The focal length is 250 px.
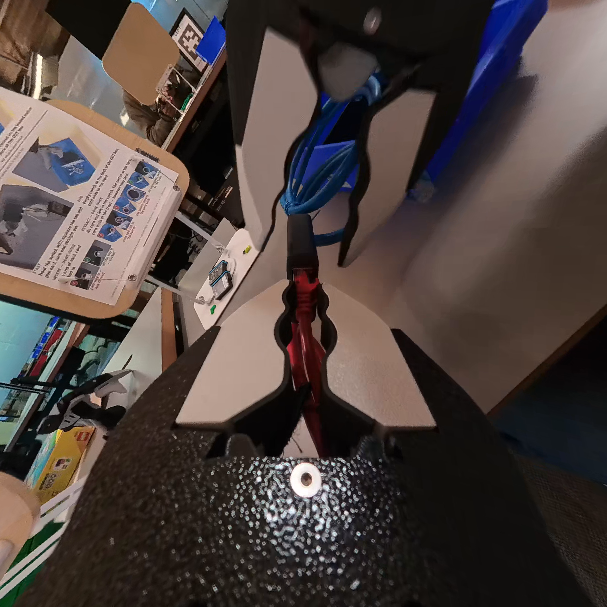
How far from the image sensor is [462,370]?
0.20 meters

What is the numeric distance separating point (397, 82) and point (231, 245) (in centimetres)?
54.9

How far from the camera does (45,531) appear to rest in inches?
18.77

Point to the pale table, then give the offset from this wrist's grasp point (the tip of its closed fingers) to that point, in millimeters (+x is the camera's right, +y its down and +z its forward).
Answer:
[492, 229], offset (168, -56, 82)

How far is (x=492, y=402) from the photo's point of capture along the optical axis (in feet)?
0.59

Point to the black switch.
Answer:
(300, 243)

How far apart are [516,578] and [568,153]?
0.30 m

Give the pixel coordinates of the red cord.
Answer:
(305, 295)

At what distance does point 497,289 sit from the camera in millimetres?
206

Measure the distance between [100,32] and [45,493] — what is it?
1.75 metres

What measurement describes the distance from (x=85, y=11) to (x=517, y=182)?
175.4cm

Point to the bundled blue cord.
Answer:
(317, 184)

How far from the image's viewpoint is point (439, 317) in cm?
22.8

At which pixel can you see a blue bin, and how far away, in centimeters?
[486, 82], 23.8 centimeters

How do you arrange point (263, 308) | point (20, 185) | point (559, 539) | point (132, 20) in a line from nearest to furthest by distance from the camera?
point (263, 308) < point (20, 185) < point (559, 539) < point (132, 20)

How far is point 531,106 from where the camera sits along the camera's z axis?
0.806 feet

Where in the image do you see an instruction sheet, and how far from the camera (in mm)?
(65, 210), 404 mm

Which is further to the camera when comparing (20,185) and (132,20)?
(132,20)

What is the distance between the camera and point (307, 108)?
10.9 cm

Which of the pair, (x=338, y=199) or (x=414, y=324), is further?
(x=338, y=199)

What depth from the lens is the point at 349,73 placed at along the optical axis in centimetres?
11.7

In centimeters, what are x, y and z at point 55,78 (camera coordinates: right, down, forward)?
(-111.8, -101.3, 114.7)

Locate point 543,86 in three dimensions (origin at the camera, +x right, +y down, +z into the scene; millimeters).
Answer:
(231, -209, 245)
